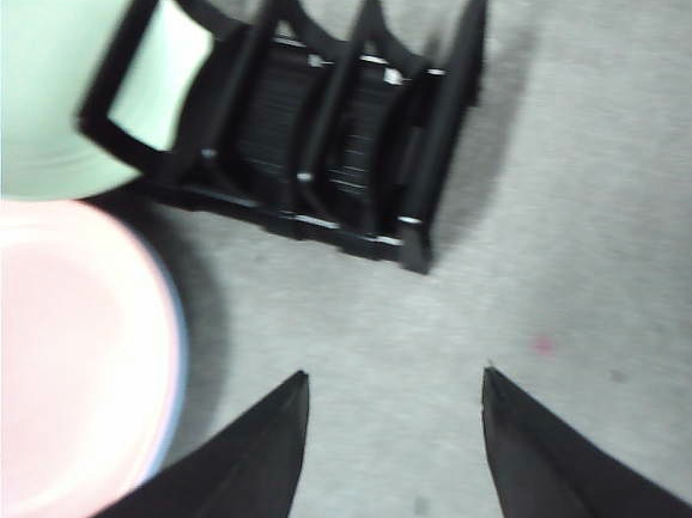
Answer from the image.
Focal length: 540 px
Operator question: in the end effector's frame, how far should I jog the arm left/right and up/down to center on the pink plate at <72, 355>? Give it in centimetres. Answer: To line the gripper up with the pink plate at <72, 355> in its own frame, it should move 17.5 centimetres left and 8.5 centimetres down.
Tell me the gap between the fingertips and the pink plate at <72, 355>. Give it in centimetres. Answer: I'd put it at 24.8 centimetres.
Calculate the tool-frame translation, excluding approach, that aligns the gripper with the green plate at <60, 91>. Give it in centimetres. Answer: Move the gripper 18.6 centimetres left and 4.9 centimetres up.
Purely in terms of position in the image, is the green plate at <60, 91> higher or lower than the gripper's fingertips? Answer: The green plate at <60, 91> is higher in the image.
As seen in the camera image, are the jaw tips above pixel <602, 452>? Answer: Yes.
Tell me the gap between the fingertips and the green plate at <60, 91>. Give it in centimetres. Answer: I'd put it at 28.7 centimetres.
